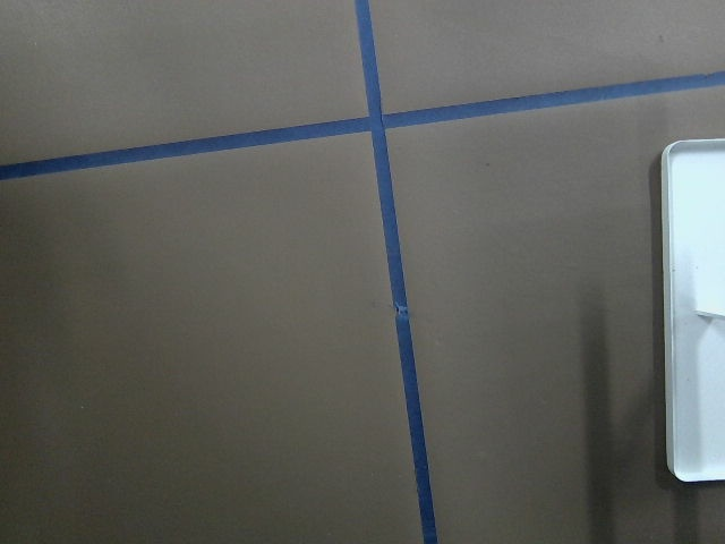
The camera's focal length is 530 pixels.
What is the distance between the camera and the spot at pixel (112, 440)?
0.38m
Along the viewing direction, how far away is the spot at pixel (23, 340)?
0.38m
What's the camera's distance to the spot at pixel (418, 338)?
0.38m
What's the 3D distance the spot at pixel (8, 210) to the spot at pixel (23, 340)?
0.09m
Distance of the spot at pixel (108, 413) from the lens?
0.38m
